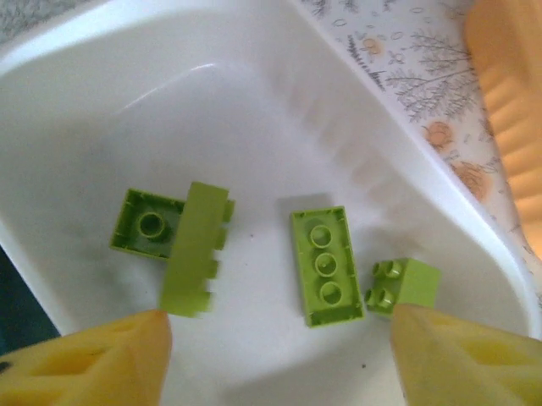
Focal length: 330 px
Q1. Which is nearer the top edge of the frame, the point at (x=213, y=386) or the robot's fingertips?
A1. the robot's fingertips

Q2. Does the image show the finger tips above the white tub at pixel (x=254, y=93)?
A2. no

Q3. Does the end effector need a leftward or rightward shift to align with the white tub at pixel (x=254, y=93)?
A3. left

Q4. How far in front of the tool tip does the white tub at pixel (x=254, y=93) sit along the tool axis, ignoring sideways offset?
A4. about 154mm

